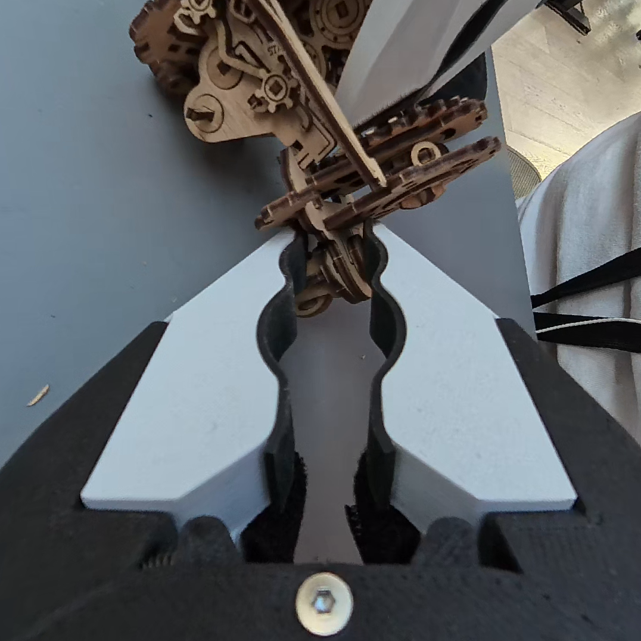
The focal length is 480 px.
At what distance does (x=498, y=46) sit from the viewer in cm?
177.4

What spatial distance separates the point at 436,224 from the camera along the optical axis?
0.726ft

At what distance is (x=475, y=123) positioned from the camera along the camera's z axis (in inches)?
4.91

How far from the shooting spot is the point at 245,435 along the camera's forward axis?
75mm

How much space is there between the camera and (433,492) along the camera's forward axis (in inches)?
2.72

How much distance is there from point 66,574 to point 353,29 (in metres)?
0.130

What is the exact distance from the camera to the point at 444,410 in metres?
0.077

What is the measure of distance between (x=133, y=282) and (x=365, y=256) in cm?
6.6

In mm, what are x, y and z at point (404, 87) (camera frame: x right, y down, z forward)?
(21, -56, 109)

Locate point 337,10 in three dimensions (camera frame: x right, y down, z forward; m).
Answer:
(0.005, -0.085, 0.122)

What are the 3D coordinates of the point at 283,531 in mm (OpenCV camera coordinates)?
(-10, 63, 155)

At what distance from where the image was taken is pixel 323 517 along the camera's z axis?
0.538 ft

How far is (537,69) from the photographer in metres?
1.908

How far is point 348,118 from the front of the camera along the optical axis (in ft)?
0.375
